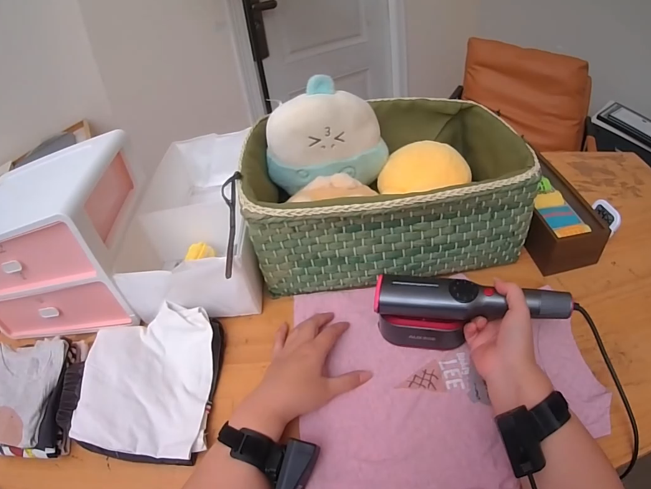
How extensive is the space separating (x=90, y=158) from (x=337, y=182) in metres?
0.390

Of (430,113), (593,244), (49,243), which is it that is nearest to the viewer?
(49,243)

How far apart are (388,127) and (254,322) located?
412 millimetres

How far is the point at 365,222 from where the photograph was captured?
465 mm

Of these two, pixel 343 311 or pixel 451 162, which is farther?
pixel 451 162

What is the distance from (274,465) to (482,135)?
57.9 centimetres

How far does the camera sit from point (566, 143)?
54.88 inches

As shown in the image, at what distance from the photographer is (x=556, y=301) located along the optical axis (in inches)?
15.13

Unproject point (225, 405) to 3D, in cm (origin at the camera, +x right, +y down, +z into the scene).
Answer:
(-12.8, 20.2, 44.2)

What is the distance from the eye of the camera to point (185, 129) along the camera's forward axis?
1.507 metres

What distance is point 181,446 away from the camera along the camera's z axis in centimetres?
37.6

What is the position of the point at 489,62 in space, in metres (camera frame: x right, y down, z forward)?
(0.647, -0.731, 1.307)

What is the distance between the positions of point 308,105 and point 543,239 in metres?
0.398

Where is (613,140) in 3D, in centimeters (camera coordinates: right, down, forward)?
(124.0, -46.3, 126.8)

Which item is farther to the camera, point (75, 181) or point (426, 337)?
point (75, 181)

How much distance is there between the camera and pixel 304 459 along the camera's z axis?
0.348 metres

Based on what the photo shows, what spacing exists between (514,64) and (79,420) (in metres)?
1.584

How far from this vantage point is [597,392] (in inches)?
14.50

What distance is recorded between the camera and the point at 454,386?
421 millimetres

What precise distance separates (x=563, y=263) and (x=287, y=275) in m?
0.406

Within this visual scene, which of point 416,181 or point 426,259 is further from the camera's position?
point 416,181

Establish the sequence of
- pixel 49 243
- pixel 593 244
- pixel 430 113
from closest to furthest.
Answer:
pixel 49 243 < pixel 593 244 < pixel 430 113

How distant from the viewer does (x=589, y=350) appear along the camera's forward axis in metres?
0.411
